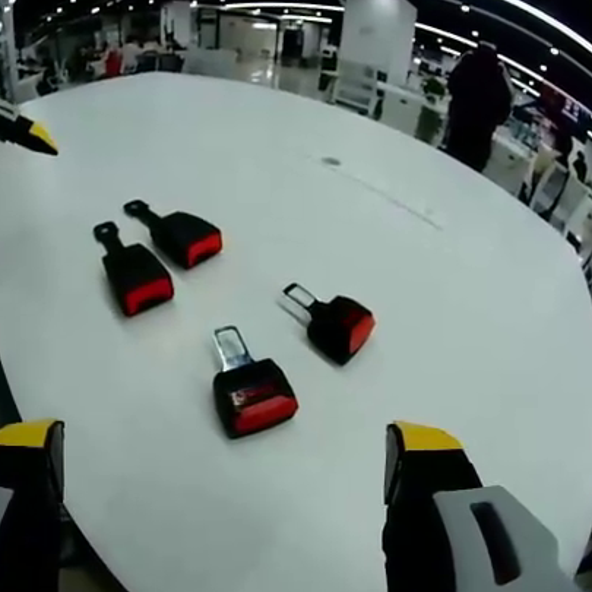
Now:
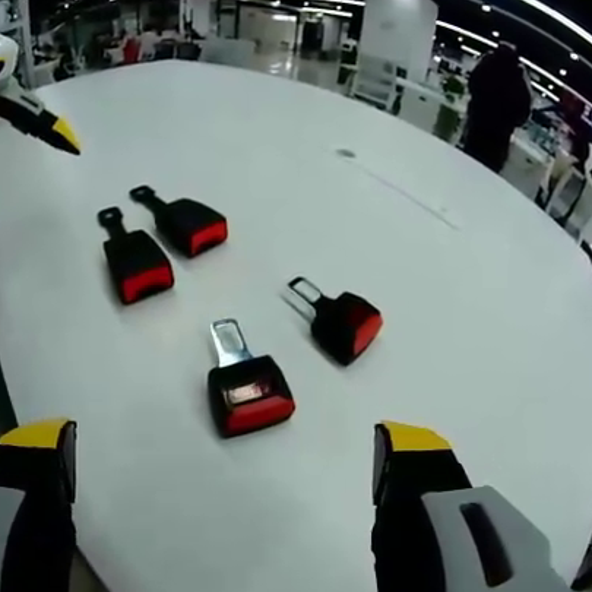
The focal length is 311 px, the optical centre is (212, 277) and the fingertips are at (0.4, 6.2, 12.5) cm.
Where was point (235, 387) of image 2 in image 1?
[241, 389]
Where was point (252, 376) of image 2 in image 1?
[256, 378]
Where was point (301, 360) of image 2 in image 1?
[300, 362]
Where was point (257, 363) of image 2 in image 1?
[260, 366]
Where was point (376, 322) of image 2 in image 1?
[369, 322]
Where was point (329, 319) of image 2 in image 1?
[324, 322]
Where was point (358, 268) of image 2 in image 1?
[347, 272]
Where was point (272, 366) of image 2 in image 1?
[274, 368]
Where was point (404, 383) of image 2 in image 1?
[399, 380]
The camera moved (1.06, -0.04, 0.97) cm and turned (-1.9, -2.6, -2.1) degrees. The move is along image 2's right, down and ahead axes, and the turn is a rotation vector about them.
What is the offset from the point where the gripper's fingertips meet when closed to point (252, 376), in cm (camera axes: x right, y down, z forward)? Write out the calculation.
Same point in image 1: (256, 378)
Lens distortion: small
With the camera's turn undone = (256, 378) rotated by (1.9, 2.6, 2.1) degrees = (266, 369)
Shift in x = 266 - 252 = 14 px
Pixels from centre = 266 - 212 = 54 px
Depth = (focal length * move right - pixels from centre * move ahead) / shift = (311 * 1.06 - 54 * 0.97) / 14 = (329.66 - 52.38) / 14 = 277.28 / 14 = 19.8 cm
Right of the camera: about 2.6 cm
Down from the camera: about 6.6 cm
From the fingertips = (right, down, depth) - fingertips = (2.6, 6.6, 19.8) - (0.4, 6.2, 12.5) = (2.2, 0.4, 7.3) cm
If I closed now, would that point be between the fingertips? no
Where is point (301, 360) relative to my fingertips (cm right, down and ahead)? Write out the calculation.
Same point in image 1: (300, 362)
Lens distortion: too large to triangulate
Depth by eye: about 23.5 cm
Right of the camera: about 7.1 cm
Down from the camera: about 6.6 cm
From the fingertips = (right, down, depth) - fingertips = (7.1, 6.6, 23.5) - (0.4, 6.2, 12.5) = (6.7, 0.4, 11.0) cm
If I closed now, would that point be between the fingertips? no
